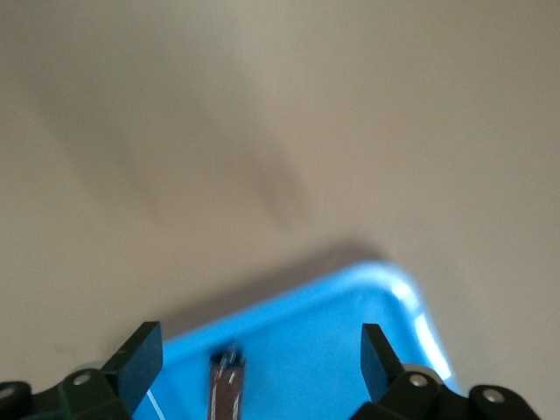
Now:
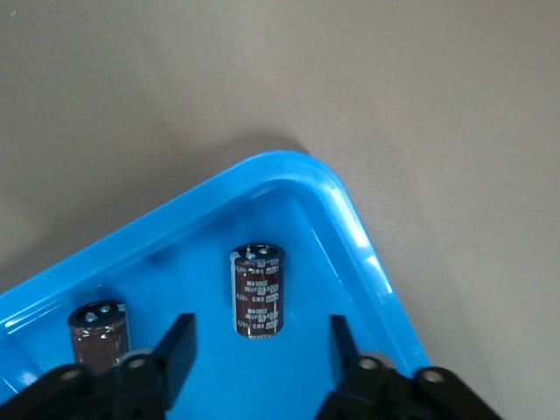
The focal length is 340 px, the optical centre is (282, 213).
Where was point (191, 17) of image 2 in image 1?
[319, 169]
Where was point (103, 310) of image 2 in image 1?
[231, 358]
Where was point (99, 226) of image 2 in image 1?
[235, 297]
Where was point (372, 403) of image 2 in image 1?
on the gripper
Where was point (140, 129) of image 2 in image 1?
[274, 235]
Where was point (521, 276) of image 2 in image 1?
out of view
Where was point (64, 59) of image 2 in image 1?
[234, 189]
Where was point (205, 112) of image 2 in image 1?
[319, 229]
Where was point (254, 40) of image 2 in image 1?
[358, 186]
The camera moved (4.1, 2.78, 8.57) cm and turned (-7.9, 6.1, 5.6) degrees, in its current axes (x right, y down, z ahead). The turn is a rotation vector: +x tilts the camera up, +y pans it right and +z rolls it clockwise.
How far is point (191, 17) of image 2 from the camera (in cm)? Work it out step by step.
Same point in image 1: (319, 169)
Lens distortion: small
With the camera's turn undone = (319, 169) rotated by (7.9, -6.1, -5.6) degrees = (276, 119)
Parallax in y = 119 − 17 = 102 px
Pixels from centre = 119 − 213 = -94 px
Depth = (focal length × move down − pixels from centre × move ahead) / parallax = (340 × 2.78 − (-94) × 8.57) / 102 = (945.2 − (-805.58)) / 102 = 1750.78 / 102 = 17.2 cm
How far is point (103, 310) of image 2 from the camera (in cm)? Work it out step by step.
Same point in image 1: (231, 358)
Lens distortion: small
With the camera's turn undone = (231, 358) rotated by (7.9, -6.1, -5.6) degrees = (209, 313)
Parallax in x = 209 − 103 = 106 px
Pixels from centre = 209 − 282 = -73 px
Depth = (focal length × move right − pixels from centre × move ahead) / parallax = (340 × 4.1 − (-73) × 8.57) / 106 = (1394 − (-625.61)) / 106 = 2019.61 / 106 = 19.1 cm
